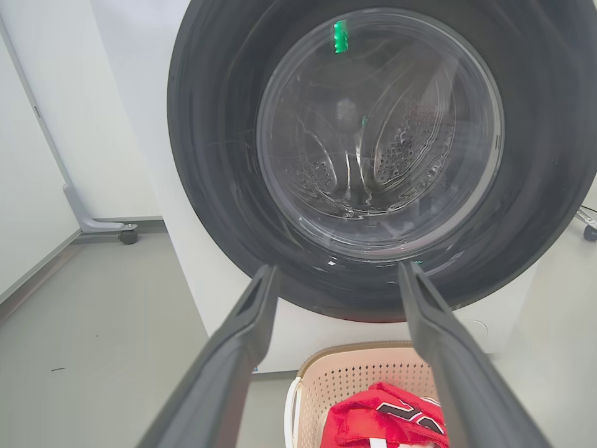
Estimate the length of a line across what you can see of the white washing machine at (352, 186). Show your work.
True size ~ 52.2 cm
Opposite edges: (153, 186), (588, 186)
Size in pixels = 588 - 153 = 435 px
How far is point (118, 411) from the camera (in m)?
0.547
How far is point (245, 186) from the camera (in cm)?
40.0
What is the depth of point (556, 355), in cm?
63.2
